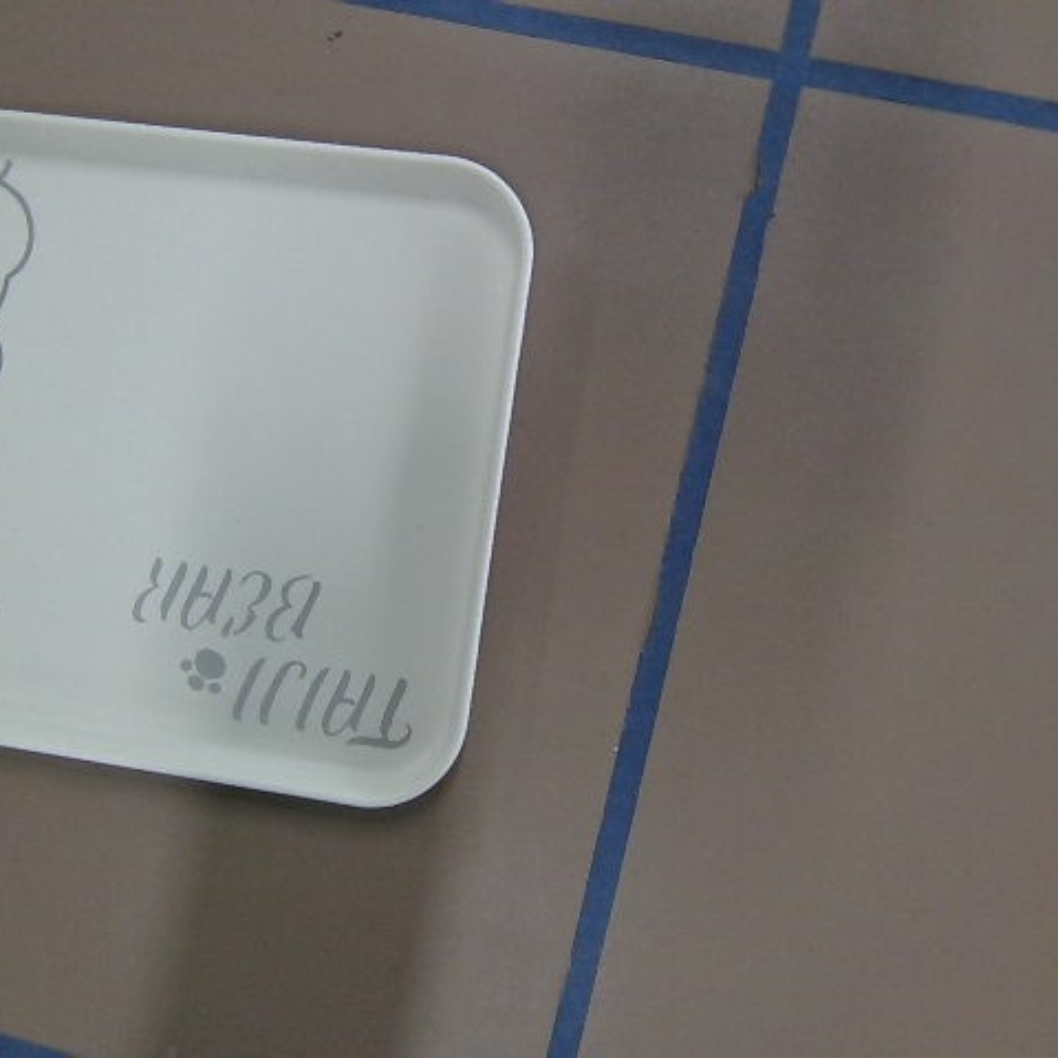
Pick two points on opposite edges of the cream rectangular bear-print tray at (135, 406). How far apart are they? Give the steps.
Physical span ≈ 22.5 cm
Edges: (85, 756), (150, 129)
Span in pixels = √((150 - 85)² + (756 - 129)²) = 630 px
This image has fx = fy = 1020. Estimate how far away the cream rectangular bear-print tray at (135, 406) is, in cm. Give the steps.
Distance from the camera = focal length · physical span / span in pixels = 1020 · 22.5 / 630 = 36.4 cm
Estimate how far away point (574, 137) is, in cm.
35.6
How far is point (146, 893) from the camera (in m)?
0.360
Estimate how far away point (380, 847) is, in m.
0.354
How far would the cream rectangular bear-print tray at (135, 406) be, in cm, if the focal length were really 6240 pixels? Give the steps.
Distance from the camera = focal length · physical span / span in pixels = 6240 · 22.5 / 630 = 222.9 cm
